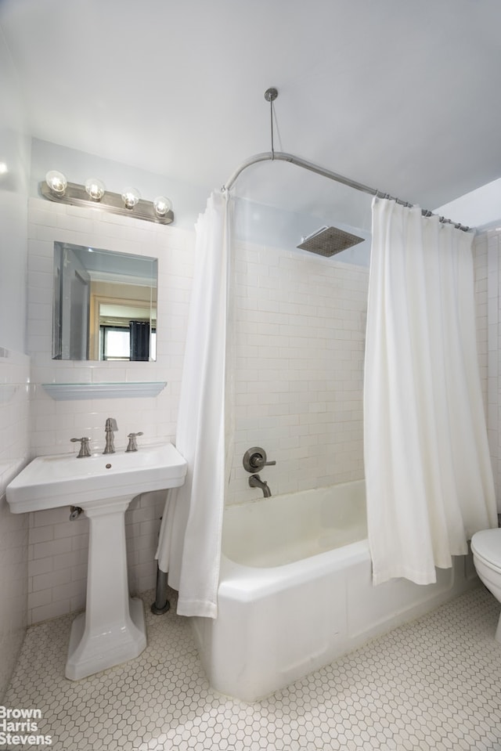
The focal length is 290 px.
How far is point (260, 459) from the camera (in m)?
1.926
